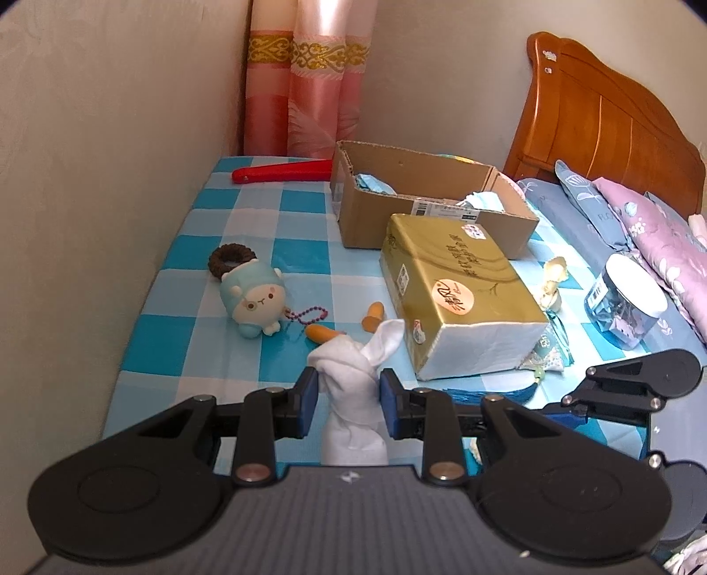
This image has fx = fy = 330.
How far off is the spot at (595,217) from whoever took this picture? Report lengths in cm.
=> 85.1 centimetres.
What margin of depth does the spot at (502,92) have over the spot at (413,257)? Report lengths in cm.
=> 75.7 centimetres farther.
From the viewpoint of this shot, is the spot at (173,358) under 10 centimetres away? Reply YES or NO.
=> NO
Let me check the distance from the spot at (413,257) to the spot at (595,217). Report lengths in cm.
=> Around 101.7 centimetres, point to point.
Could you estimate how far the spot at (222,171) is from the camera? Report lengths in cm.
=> Roughly 44.2 centimetres from the viewpoint.
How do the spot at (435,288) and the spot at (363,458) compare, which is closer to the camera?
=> The spot at (363,458), I think.
